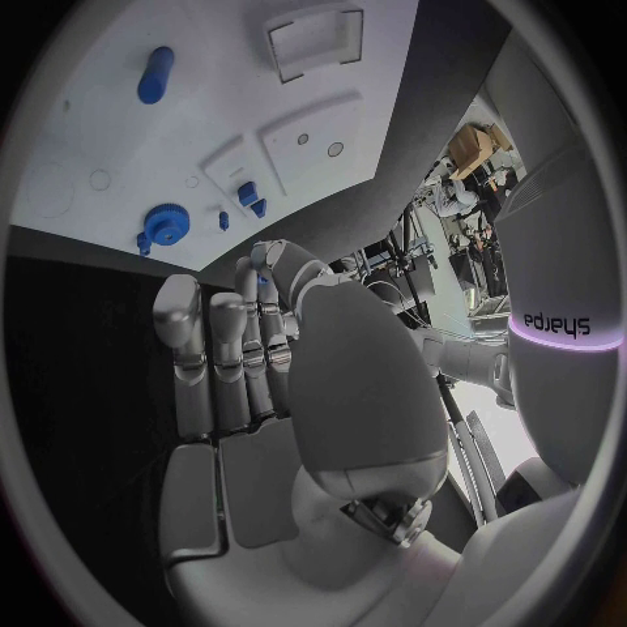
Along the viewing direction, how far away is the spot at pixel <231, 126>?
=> 0.117 meters.
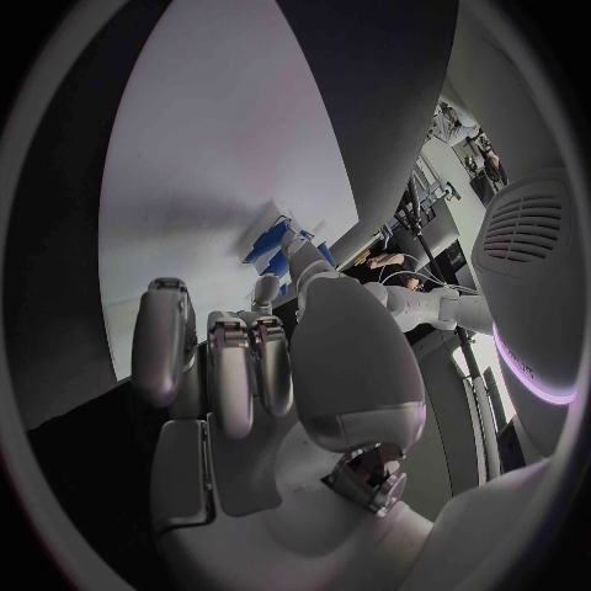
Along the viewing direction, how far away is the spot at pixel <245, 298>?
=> 0.288 meters.
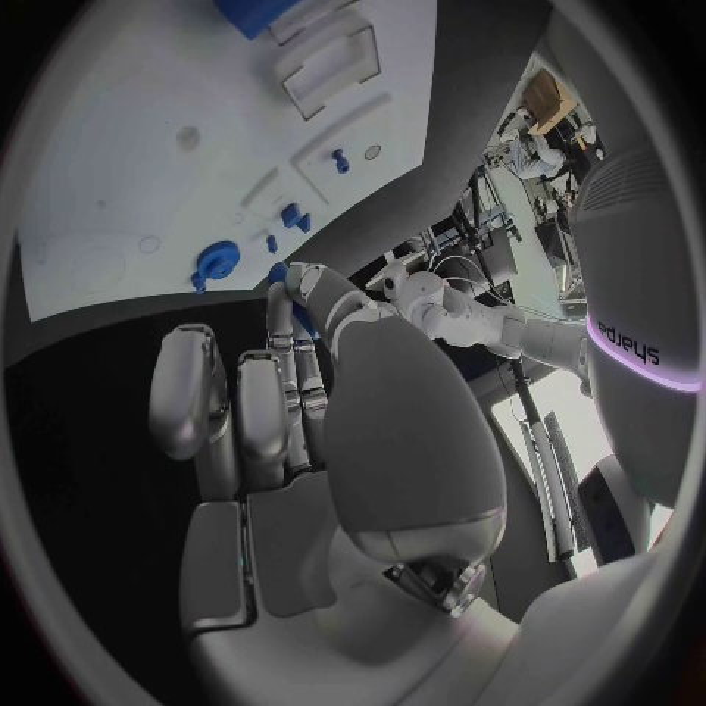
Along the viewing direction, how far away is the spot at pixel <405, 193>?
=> 0.349 meters.
